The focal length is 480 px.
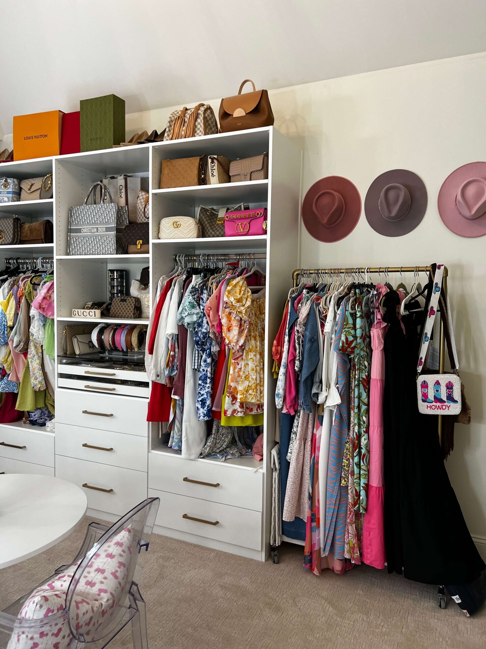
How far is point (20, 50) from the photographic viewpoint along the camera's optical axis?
3.13 m

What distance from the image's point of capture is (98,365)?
301 cm

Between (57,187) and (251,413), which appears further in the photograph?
(57,187)

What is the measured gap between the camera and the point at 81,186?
3.28 meters

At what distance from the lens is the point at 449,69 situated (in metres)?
2.49

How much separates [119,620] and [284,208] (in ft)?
6.68

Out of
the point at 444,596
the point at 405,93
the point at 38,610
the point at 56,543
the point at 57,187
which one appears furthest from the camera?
the point at 57,187

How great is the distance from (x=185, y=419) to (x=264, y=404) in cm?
47

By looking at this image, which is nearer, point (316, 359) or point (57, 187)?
point (316, 359)

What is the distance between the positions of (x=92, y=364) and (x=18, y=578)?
4.00ft

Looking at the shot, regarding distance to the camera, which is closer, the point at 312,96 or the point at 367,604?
the point at 367,604

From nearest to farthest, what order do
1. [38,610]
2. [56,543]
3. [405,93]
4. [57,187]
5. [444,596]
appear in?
[38,610] < [56,543] < [444,596] < [405,93] < [57,187]

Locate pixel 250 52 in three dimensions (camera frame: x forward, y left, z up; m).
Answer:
(2.73, -0.04, 1.56)

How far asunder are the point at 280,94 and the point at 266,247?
3.10 feet

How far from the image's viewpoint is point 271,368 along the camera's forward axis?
2.56 m

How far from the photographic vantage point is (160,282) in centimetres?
280

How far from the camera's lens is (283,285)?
2.70 meters

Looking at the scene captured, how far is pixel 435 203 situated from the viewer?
8.43 ft

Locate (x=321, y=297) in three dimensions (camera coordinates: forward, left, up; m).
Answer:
(2.45, -0.40, 0.14)

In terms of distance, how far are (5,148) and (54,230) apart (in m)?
1.35

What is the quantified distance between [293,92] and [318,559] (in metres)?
2.62

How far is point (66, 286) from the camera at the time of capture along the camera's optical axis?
3.16 metres

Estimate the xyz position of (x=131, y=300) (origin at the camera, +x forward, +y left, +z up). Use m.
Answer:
(2.98, 0.70, 0.15)
